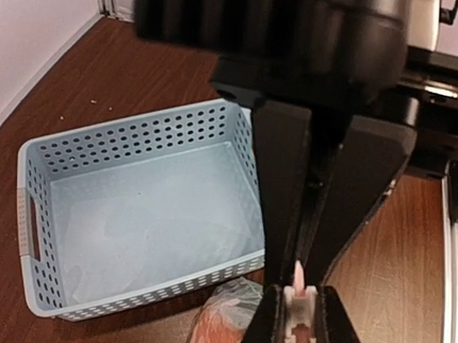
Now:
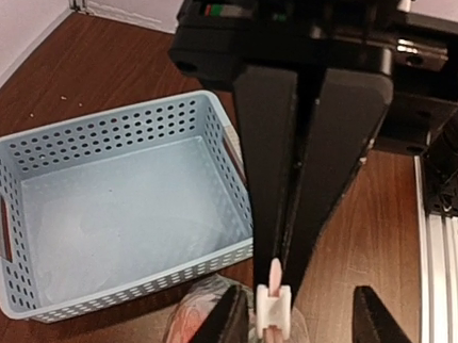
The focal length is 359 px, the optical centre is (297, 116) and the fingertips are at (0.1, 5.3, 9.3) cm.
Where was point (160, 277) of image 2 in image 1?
[187, 280]
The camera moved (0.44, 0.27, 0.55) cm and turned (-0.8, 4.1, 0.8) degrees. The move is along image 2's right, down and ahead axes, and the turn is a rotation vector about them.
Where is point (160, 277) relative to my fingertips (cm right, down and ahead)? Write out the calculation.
Match in image 1: (187, 280)
Lens distortion: too large to triangulate
Estimated depth ≈ 28.8 cm
Right of the camera ≈ -12.5 cm
Down from the camera ≈ 14.6 cm
Offset = (right, down, depth) − fingertips = (-12.5, 14.6, 28.8) − (0.1, 5.3, 9.3) = (-12.6, 9.3, 19.5) cm
Between the fingers? no
